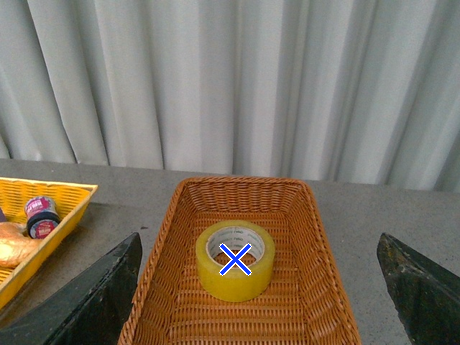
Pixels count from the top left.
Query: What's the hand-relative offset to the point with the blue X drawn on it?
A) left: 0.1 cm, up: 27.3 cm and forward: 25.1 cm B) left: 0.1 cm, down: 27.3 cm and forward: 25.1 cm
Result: B
